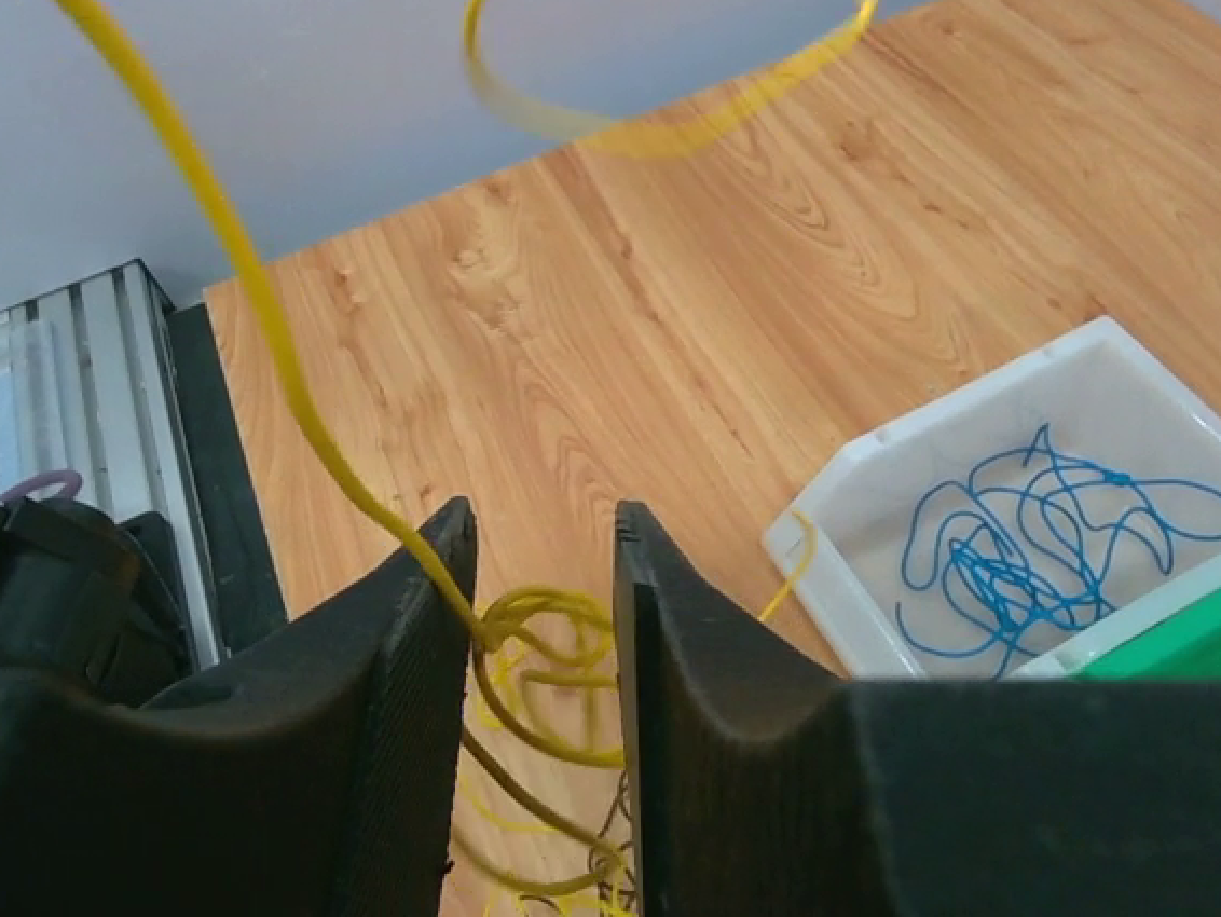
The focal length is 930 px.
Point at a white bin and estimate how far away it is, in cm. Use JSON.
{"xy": [1092, 387], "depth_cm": 42.5}
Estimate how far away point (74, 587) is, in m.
0.350
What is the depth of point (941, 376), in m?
0.503
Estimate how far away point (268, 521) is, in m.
0.504
